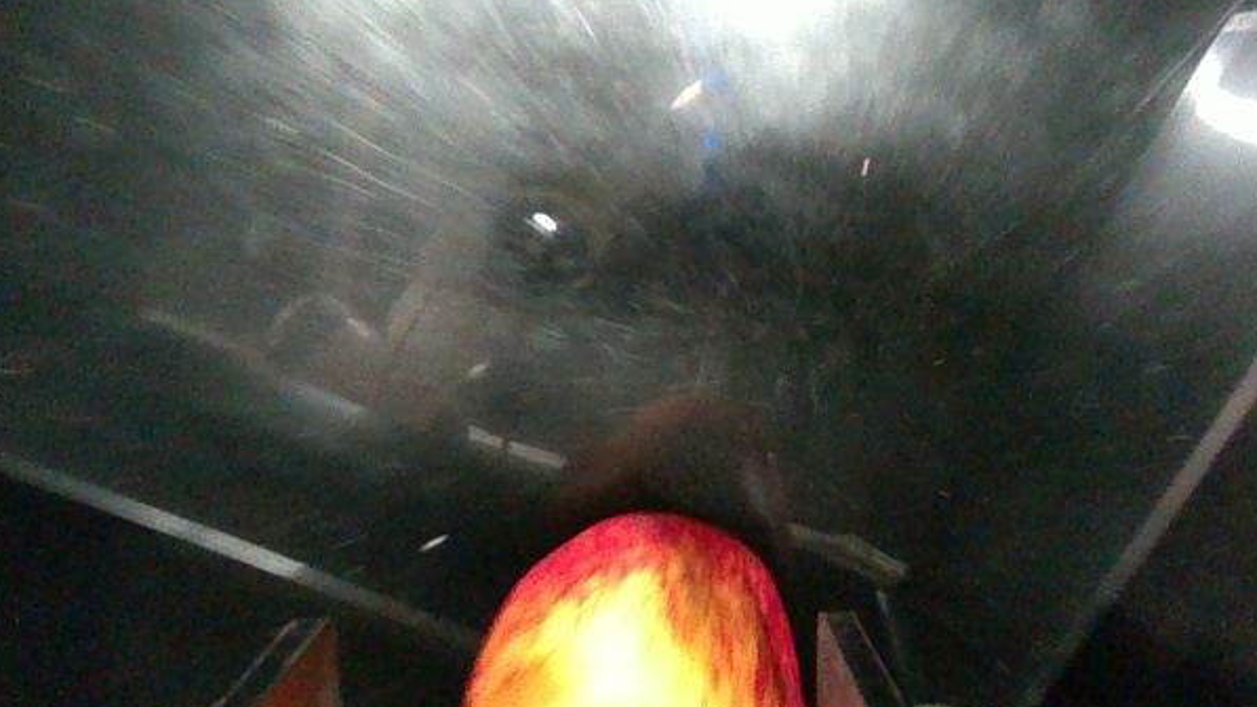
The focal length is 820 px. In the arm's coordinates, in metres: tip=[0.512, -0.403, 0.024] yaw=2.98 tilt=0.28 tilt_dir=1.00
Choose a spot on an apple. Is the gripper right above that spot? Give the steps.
Apple: pixel (641, 674)
Going straight down, the gripper lands at: (582, 633)
Gap right in the picture ≈ 0.014 m
Gap up in the picture ≈ 0.007 m, ignoring height (the point only appears below the landing spot because of the viewpoint)
Picture right, in the arm's axes = (cos(yaw), sin(yaw)) = (cos(2.98), sin(2.98)) = (-0.987, 0.161)
Picture up, in the arm's axes = (-sin(yaw), cos(yaw)) = (-0.161, -0.987)
Move = gap right × picture right + gap up × picture up = 0.014 × (-0.987, 0.161) + 0.007 × (-0.161, -0.987) = (-0.015, -0.005) m
New position = tip + move = (0.512, -0.403) + (-0.015, -0.005) = (0.497, -0.408) m
Distance to move = √((-0.015)² + (-0.005)²) = 0.016 m
Lined up (within 0.02 m)? 0.016 < 0.02, so yes
